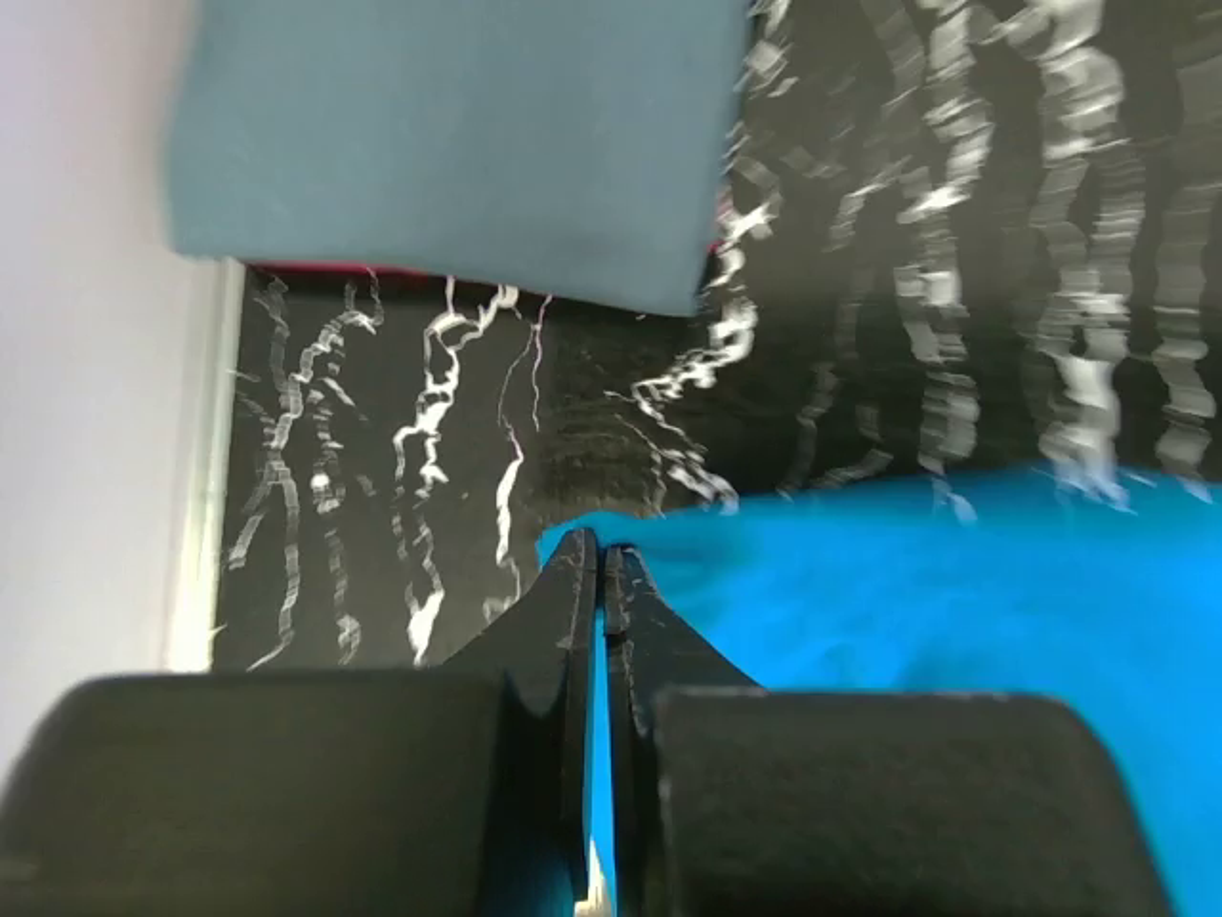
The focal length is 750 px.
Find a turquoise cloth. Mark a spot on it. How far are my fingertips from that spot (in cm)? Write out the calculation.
Where the fingertips would meet: at (604, 562), depth ≈ 14.9 cm
Turquoise cloth: at (531, 144), depth ≈ 30.1 cm
Ahead = object depth - fingertip depth = 30.1 - 14.9 = 15.2 cm
Right of the fingertips ≈ -3.1 cm
Down from the fingertips ≈ -14.9 cm
Distance = √(ahead² + right² + down²) = √(15.2² + (-3.1)² + (-14.9)²) = 21.5 cm
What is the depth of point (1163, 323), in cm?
30.7
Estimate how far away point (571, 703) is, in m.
0.076
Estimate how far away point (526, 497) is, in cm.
34.3
